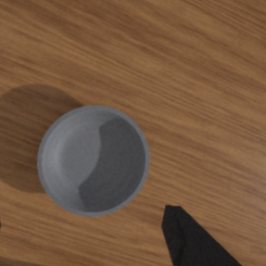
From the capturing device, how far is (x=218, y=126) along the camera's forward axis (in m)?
0.24

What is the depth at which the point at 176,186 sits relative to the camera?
0.24m

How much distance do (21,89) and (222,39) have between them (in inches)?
5.75

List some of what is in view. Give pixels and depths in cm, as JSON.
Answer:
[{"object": "bowl", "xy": [93, 160], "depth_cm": 21.4}]

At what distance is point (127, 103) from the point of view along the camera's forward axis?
22.0 centimetres

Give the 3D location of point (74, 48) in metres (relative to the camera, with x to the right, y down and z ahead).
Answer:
(-0.040, -0.057, 0.205)

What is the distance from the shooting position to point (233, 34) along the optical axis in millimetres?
235

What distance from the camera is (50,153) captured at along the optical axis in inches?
7.82

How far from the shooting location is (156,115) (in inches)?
8.93

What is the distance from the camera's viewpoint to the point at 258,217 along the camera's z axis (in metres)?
0.26

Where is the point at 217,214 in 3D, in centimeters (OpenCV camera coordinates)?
(6.6, 6.6, 25.0)

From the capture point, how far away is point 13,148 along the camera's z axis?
201mm
